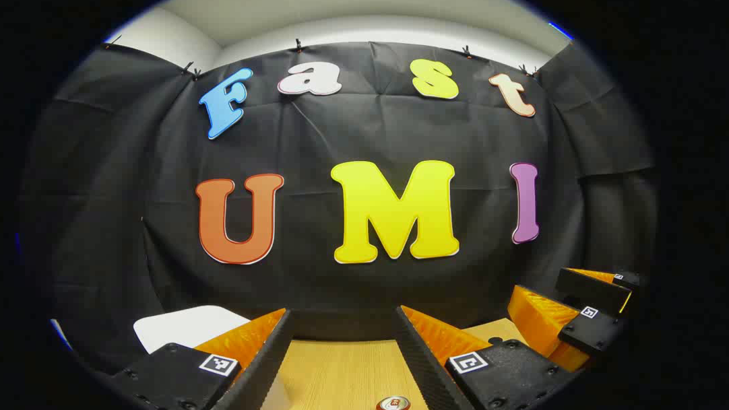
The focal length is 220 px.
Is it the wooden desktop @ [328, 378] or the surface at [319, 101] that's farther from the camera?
The surface at [319, 101]

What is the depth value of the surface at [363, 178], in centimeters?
Approx. 55 cm

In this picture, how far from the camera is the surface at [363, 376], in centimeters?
Approx. 39 cm

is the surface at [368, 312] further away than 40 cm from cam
Yes

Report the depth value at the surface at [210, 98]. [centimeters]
Approx. 59 cm

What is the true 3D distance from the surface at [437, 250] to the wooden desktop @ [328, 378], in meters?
Approx. 0.49 m

